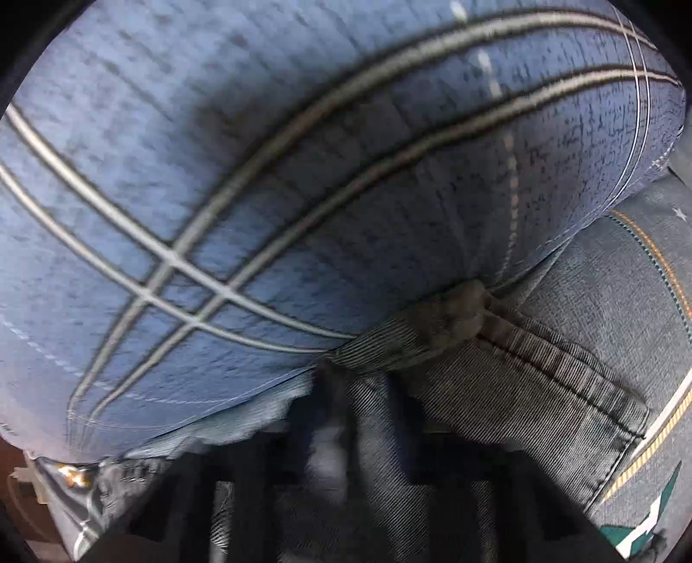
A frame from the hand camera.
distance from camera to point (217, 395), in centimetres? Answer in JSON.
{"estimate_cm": 12.7}
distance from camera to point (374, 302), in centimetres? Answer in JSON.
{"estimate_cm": 9.0}
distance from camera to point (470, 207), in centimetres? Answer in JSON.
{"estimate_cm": 6.2}
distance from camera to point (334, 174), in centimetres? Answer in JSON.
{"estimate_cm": 4.7}
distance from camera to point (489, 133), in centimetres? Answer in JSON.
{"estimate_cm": 4.4}
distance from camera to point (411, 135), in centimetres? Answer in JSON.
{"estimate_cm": 4.3}
